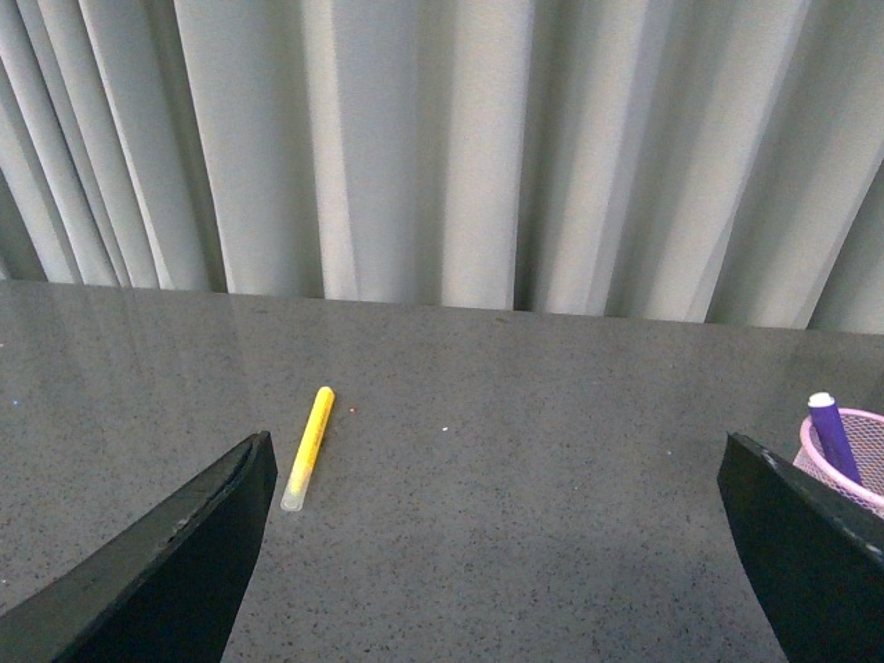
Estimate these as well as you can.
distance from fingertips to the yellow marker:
34 centimetres
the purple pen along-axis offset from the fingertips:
20 centimetres
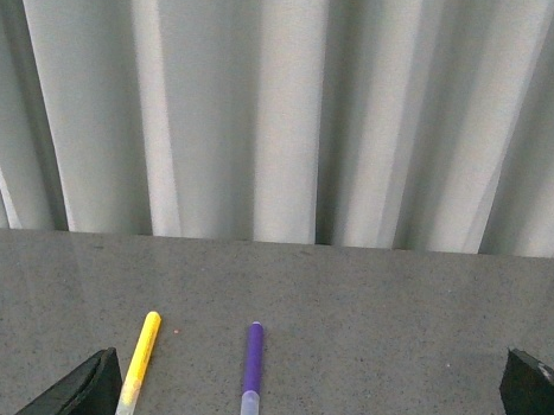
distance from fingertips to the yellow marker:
35 centimetres
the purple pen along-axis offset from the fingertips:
24 centimetres
